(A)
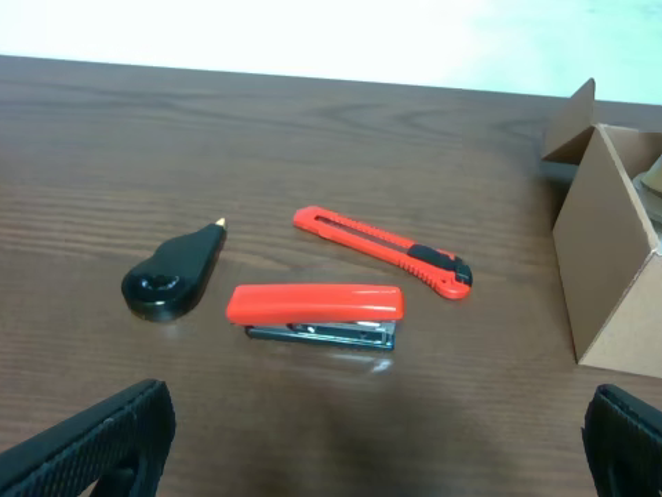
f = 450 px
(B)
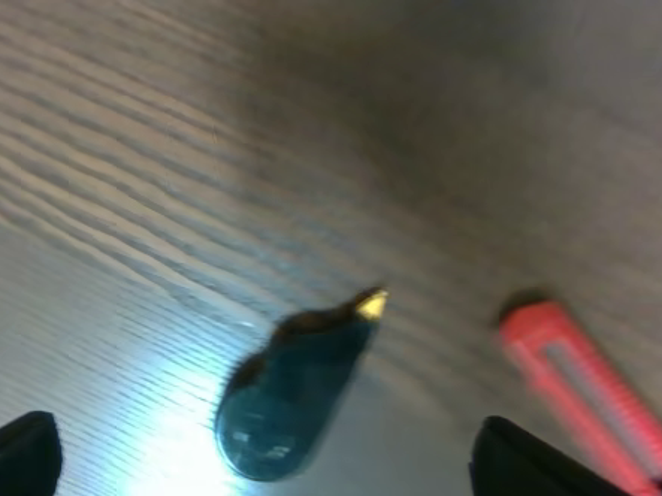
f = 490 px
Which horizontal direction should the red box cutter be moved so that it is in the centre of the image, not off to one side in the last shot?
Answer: left
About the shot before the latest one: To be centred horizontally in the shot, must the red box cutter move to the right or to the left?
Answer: left
